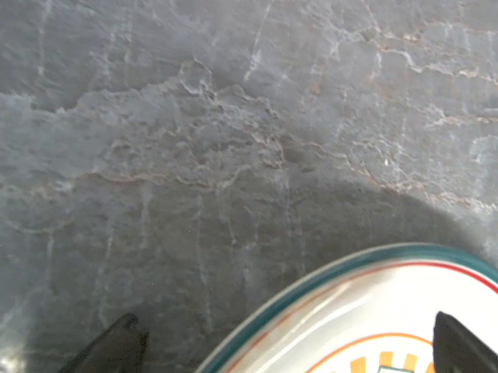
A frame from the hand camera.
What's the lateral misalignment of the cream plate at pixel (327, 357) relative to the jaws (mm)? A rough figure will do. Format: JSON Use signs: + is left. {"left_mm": -14}
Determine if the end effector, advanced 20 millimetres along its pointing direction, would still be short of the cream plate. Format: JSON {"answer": false}
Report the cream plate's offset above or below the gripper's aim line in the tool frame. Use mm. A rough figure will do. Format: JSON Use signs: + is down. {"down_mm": 25}
